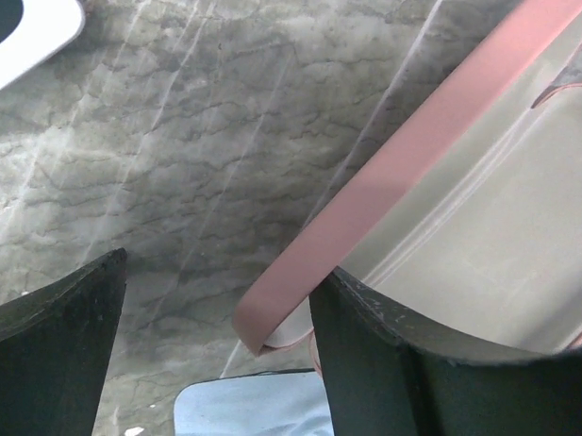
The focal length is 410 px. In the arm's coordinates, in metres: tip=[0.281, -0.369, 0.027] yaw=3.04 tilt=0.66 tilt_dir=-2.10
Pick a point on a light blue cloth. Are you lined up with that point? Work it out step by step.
Light blue cloth: pixel (259, 405)
Spot straight below the gripper: (216, 259)
Gap right in the picture ≈ 0.025 m
Gap up in the picture ≈ -0.085 m
Picture right, in the arm's axes = (cos(yaw), sin(yaw)) = (cos(3.04), sin(3.04)) = (-0.995, 0.101)
Picture up, in the arm's axes = (-sin(yaw), cos(yaw)) = (-0.101, -0.995)
Move = gap right * picture right + gap up * picture up = 0.025 * (-0.995, 0.101) + (-0.085) * (-0.101, -0.995) = (-0.016, 0.087) m
Goal = tip + move = (0.281, -0.369) + (-0.016, 0.087) = (0.265, -0.282) m
Distance to move = sqrt((-0.016)^2 + 0.087^2) = 0.088 m
Lined up (within 0.02 m)? 0.088 >= 0.02, so no
